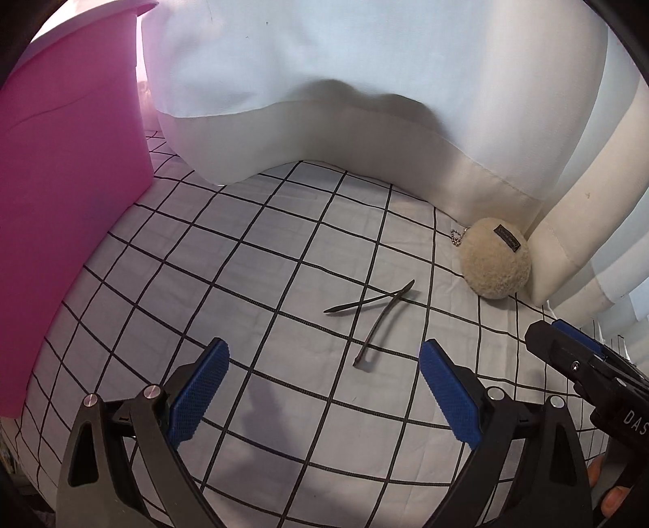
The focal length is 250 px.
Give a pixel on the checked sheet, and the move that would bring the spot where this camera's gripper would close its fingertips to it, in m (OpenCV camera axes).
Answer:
(252, 252), offset (-0.051, -0.049, 0.038)

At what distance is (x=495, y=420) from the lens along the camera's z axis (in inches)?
2.05

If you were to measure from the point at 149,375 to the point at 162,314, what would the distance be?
0.04 meters

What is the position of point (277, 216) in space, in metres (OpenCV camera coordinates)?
(-0.037, -0.043, 0.188)

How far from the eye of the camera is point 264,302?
15.1cm

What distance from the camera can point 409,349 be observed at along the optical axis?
14.6 centimetres

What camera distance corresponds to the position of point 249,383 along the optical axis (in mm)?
124

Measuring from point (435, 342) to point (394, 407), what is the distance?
0.05 metres

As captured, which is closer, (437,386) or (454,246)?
(437,386)

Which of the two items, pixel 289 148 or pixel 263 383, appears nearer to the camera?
pixel 263 383

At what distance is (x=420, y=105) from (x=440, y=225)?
0.360ft

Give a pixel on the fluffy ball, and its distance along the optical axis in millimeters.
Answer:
[495, 264], 150 millimeters

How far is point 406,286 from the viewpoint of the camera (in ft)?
0.52

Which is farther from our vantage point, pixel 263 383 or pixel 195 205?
pixel 195 205

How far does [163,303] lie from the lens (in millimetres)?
139

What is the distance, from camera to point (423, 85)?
5.76 inches

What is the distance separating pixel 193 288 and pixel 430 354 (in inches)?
5.72

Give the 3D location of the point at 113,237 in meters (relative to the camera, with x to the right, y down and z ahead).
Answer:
(-0.187, -0.031, 0.158)

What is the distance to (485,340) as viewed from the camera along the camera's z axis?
0.504 ft
